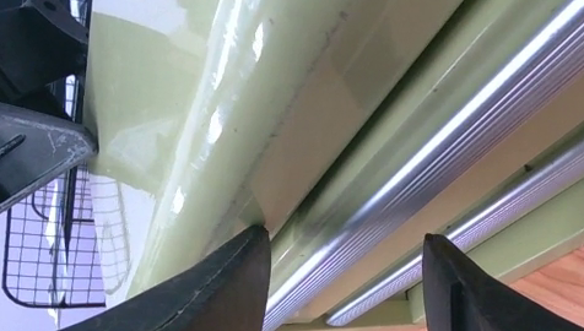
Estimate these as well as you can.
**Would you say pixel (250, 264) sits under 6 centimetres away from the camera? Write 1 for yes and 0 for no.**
0

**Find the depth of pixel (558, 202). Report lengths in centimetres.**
The camera is 18.5 centimetres from pixel (558, 202).

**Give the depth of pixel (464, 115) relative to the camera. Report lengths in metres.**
Around 0.101 metres.

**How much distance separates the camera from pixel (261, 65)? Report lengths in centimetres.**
The camera is 9.7 centimetres from pixel (261, 65).

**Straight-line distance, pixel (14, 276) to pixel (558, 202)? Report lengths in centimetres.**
About 50.1 centimetres, straight-line.

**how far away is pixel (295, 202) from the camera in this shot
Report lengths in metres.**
I'd estimate 0.144 metres.

